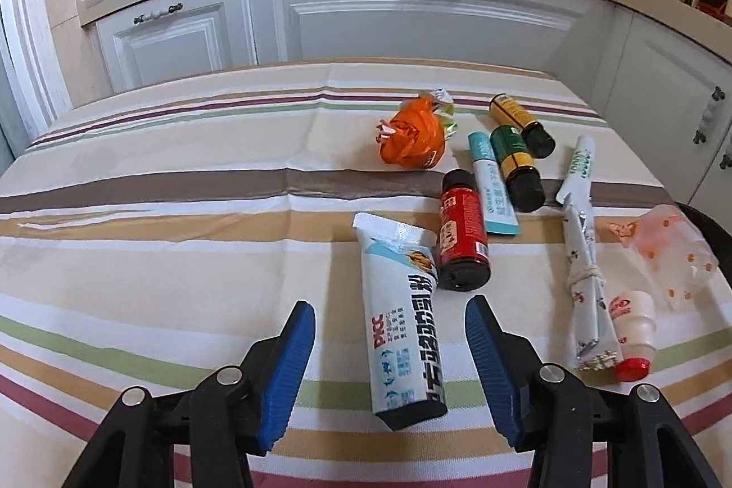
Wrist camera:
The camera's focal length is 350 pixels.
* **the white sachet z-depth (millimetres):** 115
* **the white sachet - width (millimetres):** 25
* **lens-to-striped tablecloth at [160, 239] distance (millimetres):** 177
